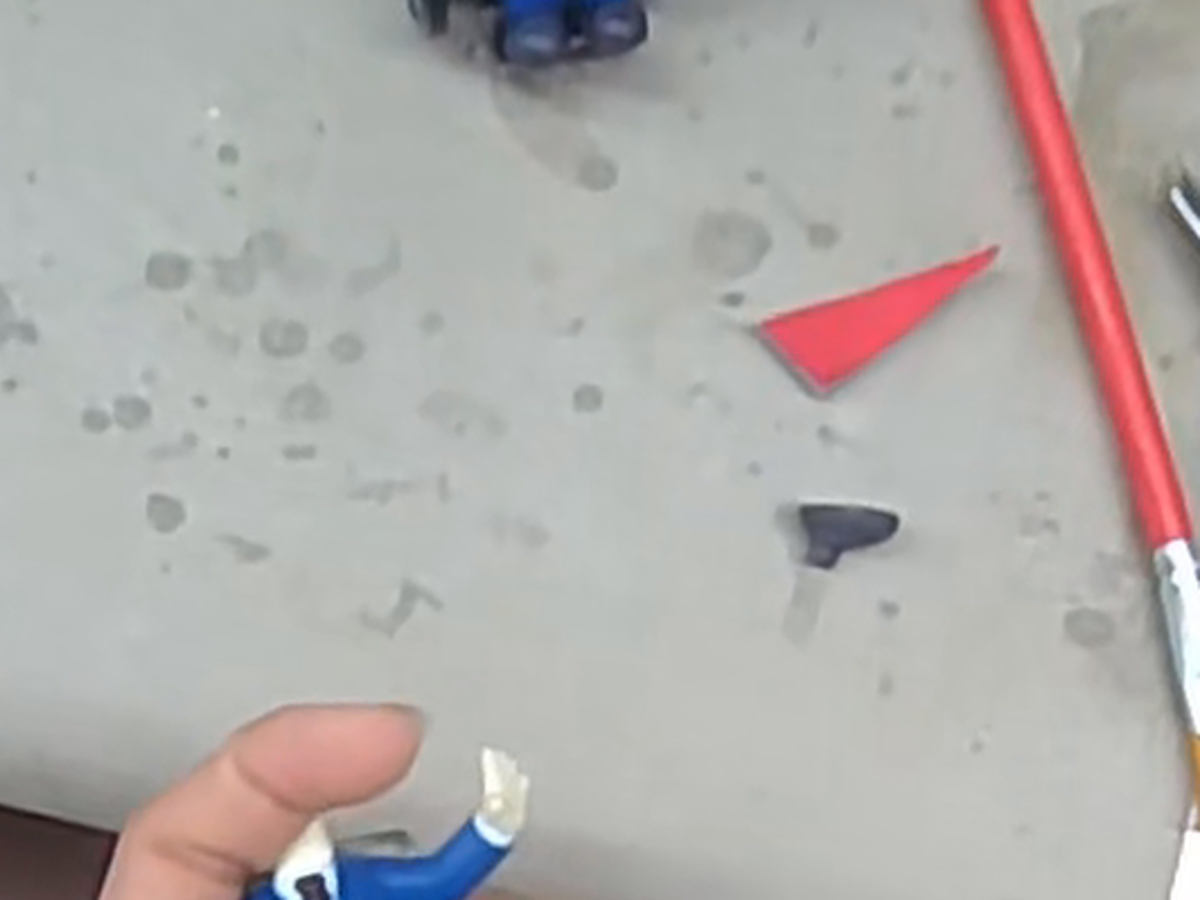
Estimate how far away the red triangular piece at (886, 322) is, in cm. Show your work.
Edges: (756, 334), (996, 255)
True size: about 4.5 cm
Size in the image = sqrt((996 - 756)^2 + (334 - 255)^2) = 253 px
Focal length: about 1770 px
Distance = focal length * true size / size in the image = 1770 * 4.5 / 253 = 31.5 cm
